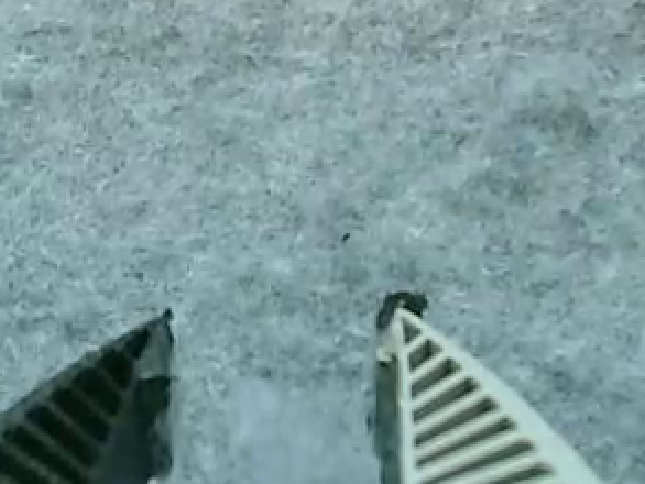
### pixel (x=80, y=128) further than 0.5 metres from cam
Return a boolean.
False

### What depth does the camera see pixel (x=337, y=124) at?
About 0.209 metres.

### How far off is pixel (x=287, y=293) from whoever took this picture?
About 0.199 metres.

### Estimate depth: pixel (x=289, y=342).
About 0.196 metres.

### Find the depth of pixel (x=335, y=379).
About 0.193 metres.

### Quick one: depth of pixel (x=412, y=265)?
About 0.198 metres.

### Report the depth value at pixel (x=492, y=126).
About 0.205 metres.

